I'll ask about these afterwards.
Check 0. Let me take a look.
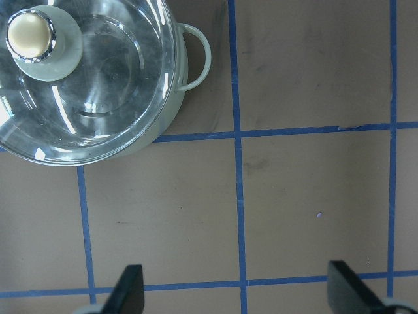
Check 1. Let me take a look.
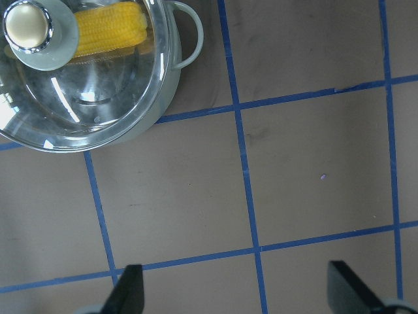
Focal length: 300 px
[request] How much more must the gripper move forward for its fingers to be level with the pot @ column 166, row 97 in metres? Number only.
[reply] 0.261
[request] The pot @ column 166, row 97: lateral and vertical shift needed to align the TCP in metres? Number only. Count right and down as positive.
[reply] -0.072, -0.115
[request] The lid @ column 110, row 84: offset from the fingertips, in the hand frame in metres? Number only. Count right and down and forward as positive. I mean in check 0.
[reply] -0.138, -0.128, +0.233
